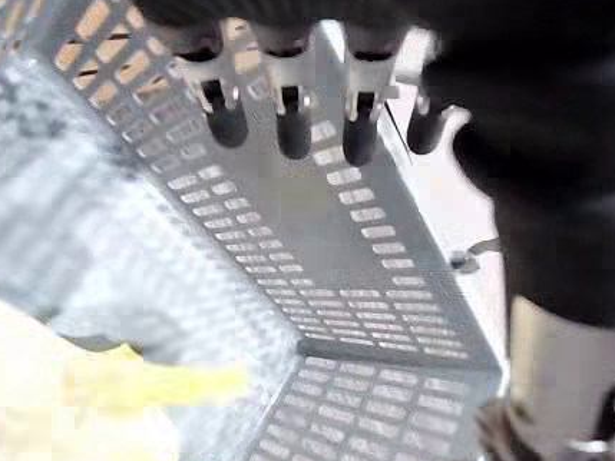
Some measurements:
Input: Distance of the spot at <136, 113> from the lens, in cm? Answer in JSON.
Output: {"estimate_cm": 26.8}
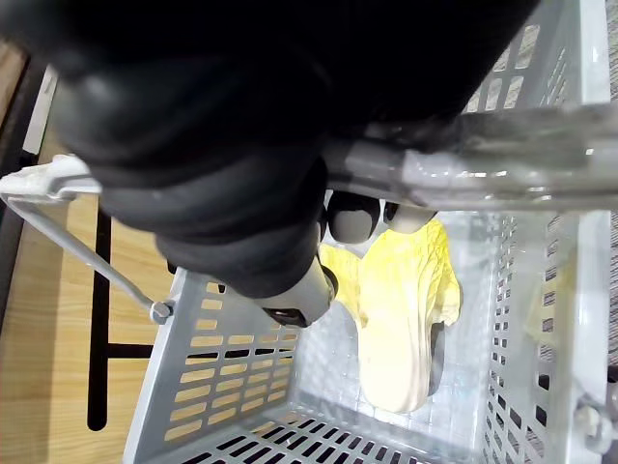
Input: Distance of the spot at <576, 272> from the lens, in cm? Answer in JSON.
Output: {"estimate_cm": 11.4}
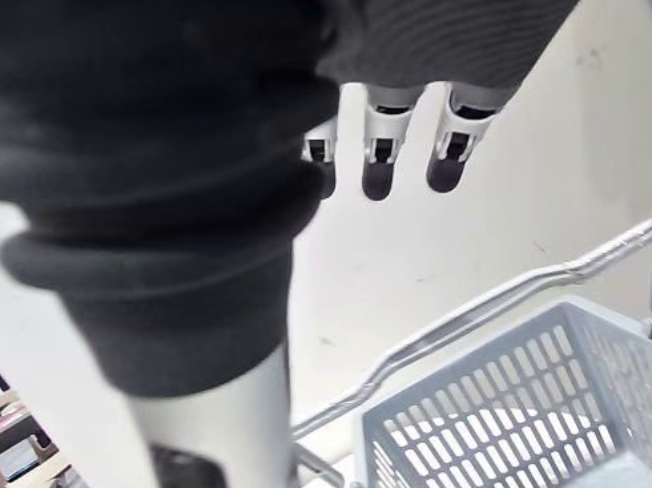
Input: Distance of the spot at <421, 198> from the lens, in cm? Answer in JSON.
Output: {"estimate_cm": 55.5}
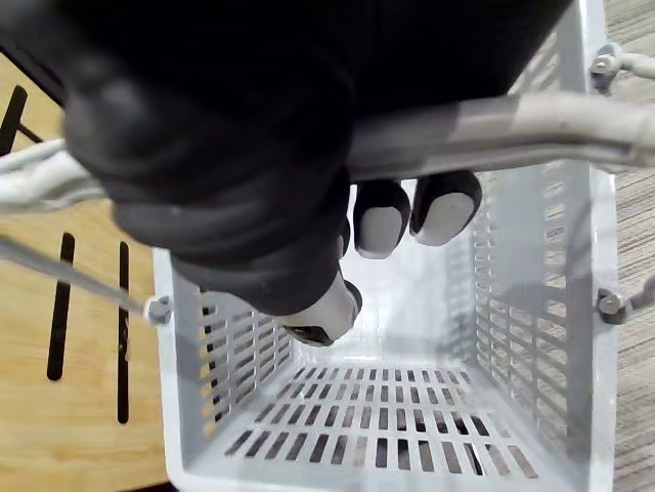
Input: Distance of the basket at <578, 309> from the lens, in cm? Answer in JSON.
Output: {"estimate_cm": 17.7}
